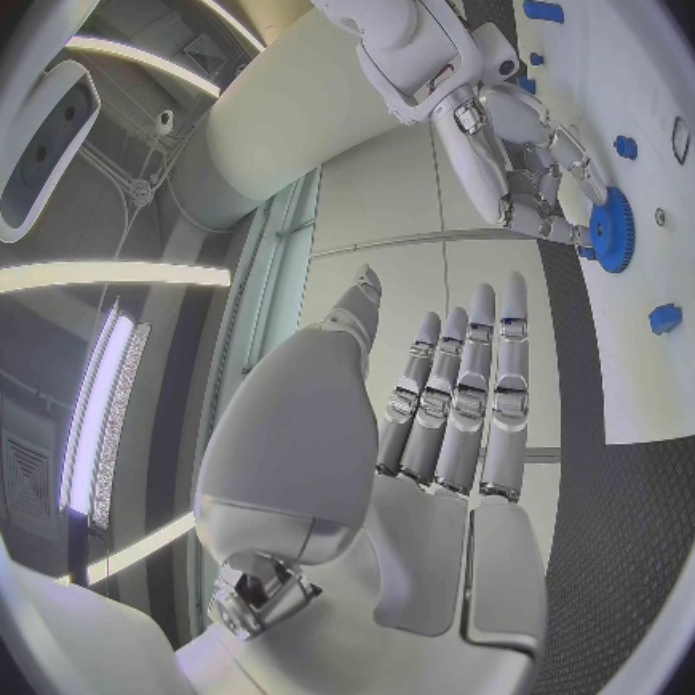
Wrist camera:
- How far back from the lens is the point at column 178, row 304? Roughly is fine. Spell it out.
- One hundred forty-seven centimetres.
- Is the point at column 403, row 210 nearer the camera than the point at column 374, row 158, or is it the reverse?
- The point at column 403, row 210.
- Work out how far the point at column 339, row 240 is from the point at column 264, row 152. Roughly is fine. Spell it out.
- Seventy-two centimetres.
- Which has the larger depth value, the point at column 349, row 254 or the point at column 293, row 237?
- The point at column 293, row 237.
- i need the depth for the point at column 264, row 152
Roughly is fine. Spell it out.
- One hundred sixteen centimetres.
